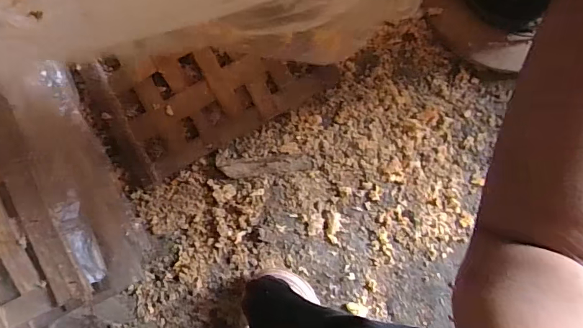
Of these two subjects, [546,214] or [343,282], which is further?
[343,282]

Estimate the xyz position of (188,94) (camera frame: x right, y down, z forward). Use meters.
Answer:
(-0.153, -0.103, 0.644)

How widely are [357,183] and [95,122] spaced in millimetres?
396

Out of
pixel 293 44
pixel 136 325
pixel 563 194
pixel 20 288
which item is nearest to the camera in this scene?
pixel 563 194

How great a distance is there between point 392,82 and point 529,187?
1.287ft

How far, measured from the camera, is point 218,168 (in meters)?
0.635

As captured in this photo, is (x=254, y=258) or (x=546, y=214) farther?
(x=254, y=258)

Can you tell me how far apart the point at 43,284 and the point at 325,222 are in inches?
14.56

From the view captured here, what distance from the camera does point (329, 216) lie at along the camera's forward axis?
0.646 m

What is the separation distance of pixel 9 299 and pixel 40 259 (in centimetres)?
5.7

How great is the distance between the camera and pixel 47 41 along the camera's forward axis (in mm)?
590

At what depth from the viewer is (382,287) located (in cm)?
63.8

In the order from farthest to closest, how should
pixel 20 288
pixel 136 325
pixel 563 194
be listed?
pixel 136 325 → pixel 20 288 → pixel 563 194

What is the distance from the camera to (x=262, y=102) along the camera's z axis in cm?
65.3

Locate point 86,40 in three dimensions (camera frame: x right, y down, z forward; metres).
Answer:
(-0.292, -0.176, 0.611)

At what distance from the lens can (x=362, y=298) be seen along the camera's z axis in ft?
2.076

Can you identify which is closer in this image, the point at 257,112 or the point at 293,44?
the point at 293,44

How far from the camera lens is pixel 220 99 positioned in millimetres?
647

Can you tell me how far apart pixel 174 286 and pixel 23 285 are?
22.3 cm

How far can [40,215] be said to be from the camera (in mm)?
437

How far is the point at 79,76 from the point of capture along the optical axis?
2.071ft

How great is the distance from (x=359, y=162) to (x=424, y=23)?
239mm

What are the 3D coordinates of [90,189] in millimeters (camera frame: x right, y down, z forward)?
(-248, 31, 528)
